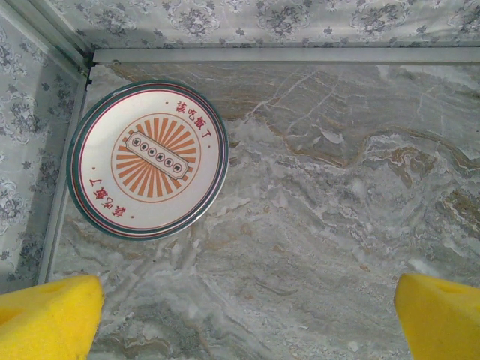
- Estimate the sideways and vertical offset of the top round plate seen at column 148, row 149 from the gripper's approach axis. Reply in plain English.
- The gripper should go 119 millimetres left and 48 millimetres down.
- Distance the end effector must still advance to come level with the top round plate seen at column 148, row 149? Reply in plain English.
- Something like 268 millimetres.
